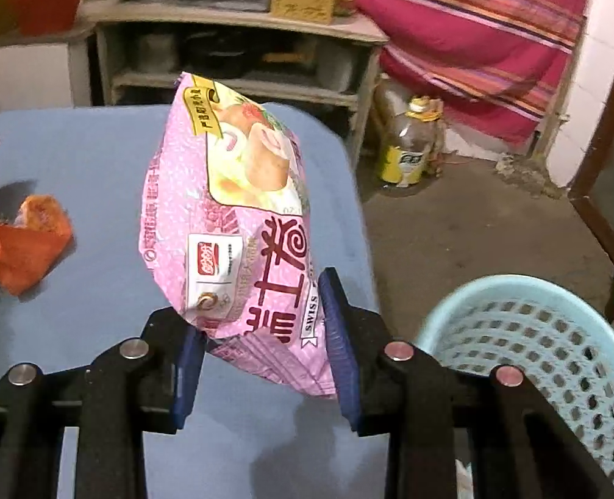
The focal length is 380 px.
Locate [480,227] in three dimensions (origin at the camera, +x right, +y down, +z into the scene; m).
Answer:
(0.621, -0.056, 1.244)

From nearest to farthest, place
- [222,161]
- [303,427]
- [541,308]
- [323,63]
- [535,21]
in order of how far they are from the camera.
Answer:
[222,161] → [303,427] → [541,308] → [323,63] → [535,21]

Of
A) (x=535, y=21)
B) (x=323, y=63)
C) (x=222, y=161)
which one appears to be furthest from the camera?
(x=535, y=21)

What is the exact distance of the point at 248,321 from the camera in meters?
0.10

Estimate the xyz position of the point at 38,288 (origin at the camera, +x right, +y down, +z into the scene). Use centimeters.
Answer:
(-20.7, 3.9, 24.0)

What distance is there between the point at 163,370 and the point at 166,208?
43 mm

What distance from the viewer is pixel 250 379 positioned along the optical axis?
0.763ft

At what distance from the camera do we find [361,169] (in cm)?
133.6

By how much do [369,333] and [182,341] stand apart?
4.5 centimetres

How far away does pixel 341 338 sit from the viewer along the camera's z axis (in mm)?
89

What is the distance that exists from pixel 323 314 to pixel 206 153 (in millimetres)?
59

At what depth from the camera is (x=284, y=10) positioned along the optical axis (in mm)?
785

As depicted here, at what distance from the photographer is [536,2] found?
1.01 meters

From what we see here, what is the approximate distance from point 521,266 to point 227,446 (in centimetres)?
120.7

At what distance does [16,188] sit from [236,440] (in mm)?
334

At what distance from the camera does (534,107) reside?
1340mm

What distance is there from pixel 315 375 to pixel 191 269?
1.93 inches

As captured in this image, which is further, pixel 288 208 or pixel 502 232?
pixel 502 232

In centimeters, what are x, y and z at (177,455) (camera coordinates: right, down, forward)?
(-6.9, 12.3, 18.7)

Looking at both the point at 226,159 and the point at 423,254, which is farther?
the point at 423,254

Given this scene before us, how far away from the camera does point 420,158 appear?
1206 mm

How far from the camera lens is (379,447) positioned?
210 mm

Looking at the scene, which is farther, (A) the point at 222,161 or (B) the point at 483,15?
(B) the point at 483,15
